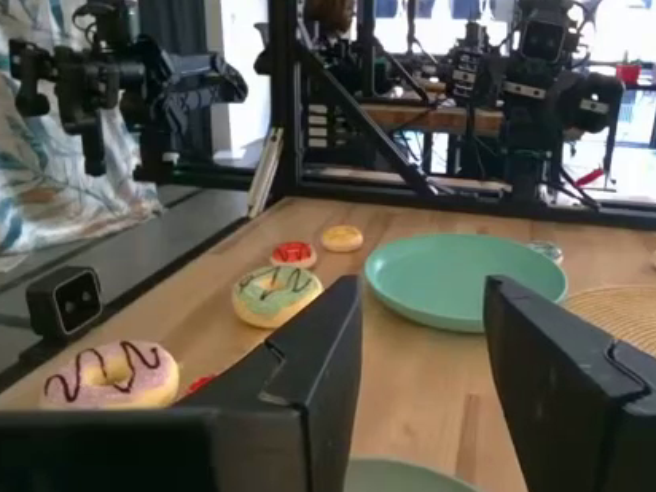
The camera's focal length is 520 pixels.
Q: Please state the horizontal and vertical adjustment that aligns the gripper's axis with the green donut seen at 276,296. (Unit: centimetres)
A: Left: 10.8 cm, then down: 17.1 cm
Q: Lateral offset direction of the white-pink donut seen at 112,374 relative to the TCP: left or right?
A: Left
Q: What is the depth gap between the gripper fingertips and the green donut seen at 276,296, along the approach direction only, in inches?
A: 12.3 in
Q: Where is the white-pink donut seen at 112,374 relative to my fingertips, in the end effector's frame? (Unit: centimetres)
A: Left: 19.4 cm, then down: 16.3 cm, then forward: 19.0 cm
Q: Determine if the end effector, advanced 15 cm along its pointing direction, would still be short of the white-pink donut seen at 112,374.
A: Yes
